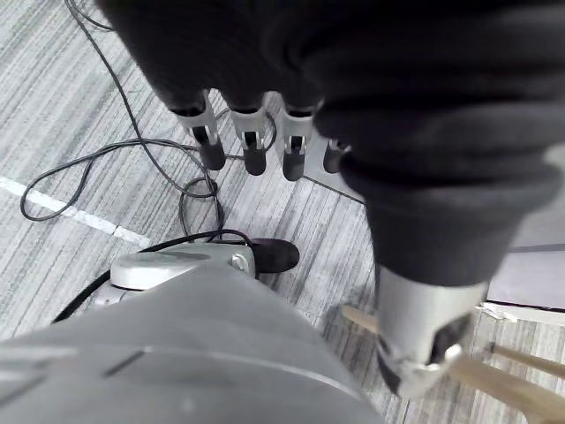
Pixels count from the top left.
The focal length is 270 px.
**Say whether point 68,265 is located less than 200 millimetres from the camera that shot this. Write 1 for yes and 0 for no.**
0

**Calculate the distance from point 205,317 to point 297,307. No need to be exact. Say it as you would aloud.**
Four hundred one millimetres

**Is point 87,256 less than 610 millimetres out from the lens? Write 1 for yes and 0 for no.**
1

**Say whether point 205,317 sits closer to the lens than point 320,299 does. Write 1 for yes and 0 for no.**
1

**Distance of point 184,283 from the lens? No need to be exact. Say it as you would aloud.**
Two hundred nine millimetres

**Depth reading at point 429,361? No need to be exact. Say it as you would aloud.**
Eighty-three millimetres

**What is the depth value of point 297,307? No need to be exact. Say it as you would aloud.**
Five hundred forty millimetres

